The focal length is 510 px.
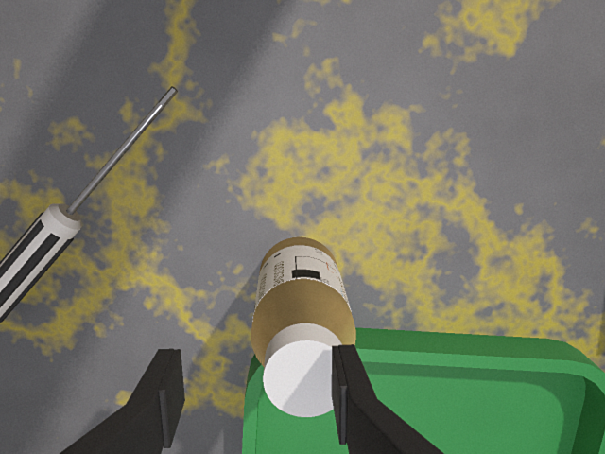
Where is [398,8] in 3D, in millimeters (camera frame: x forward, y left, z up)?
(240, -45, 103)

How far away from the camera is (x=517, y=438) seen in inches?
11.88

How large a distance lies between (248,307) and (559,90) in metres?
0.19

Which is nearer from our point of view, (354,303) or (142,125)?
(142,125)

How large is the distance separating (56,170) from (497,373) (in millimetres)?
263

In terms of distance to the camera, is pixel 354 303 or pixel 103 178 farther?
pixel 354 303

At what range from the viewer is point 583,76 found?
25.1 centimetres

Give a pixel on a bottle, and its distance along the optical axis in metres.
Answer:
(300, 324), 0.183 metres

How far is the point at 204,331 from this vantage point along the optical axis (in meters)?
0.28

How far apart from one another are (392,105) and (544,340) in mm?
155

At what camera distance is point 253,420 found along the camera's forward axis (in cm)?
26.9

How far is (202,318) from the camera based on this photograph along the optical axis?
27.9 centimetres

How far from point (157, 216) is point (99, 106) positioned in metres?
0.06

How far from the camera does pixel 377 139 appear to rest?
0.839ft

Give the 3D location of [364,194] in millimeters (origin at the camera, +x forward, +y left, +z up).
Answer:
(263, -32, 17)

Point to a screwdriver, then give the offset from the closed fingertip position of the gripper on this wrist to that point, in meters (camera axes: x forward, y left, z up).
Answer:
[43,243], offset (0.075, 0.113, 0.041)

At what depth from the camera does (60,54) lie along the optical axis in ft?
0.79

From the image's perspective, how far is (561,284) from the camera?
0.28 m
